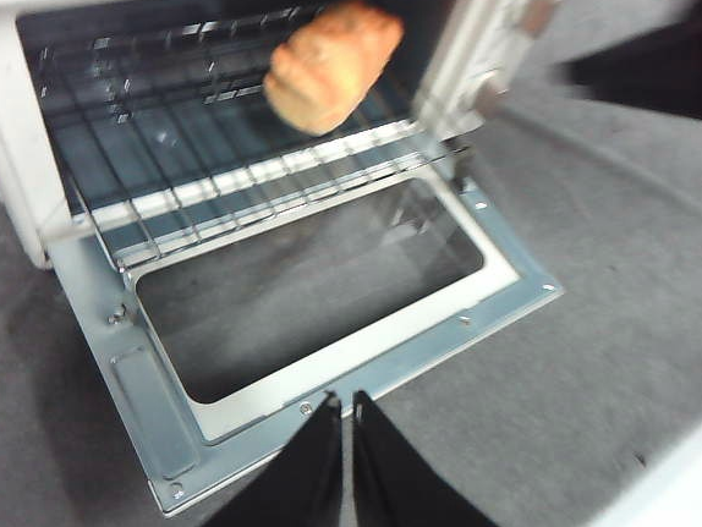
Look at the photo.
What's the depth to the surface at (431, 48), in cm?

37.1

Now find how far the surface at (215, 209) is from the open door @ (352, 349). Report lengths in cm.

12.7

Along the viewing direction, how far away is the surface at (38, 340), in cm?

32.7

